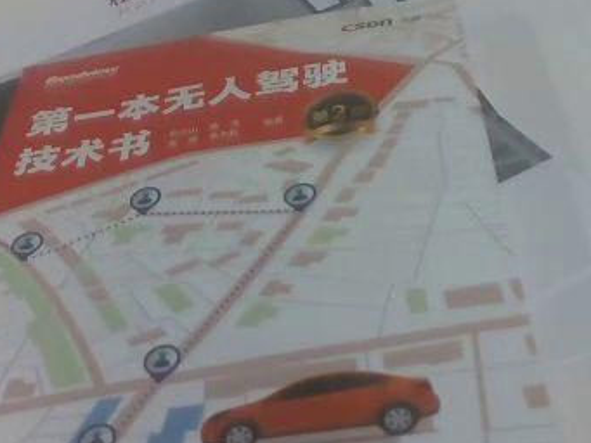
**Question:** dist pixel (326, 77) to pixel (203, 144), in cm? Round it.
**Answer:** 5

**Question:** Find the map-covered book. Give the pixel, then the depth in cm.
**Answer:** (234, 359), 29 cm

